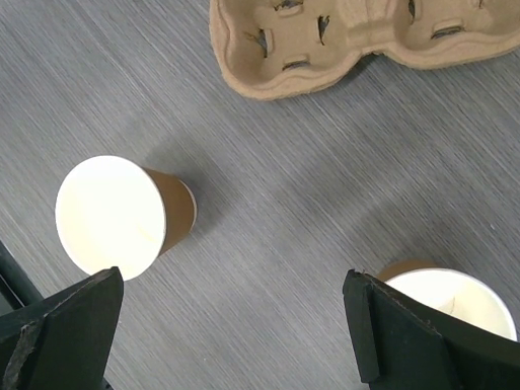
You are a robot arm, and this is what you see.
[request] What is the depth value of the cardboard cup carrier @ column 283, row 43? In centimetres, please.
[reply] 31.0
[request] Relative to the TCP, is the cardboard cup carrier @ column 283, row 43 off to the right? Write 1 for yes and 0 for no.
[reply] 1
